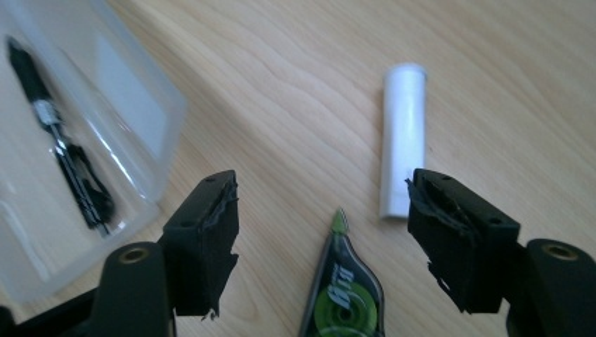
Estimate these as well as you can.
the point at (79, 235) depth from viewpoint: 166 millimeters
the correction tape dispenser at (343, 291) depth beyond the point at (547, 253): 89 millimeters
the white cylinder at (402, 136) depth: 168 millimeters
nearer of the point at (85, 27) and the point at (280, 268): The point at (280, 268)
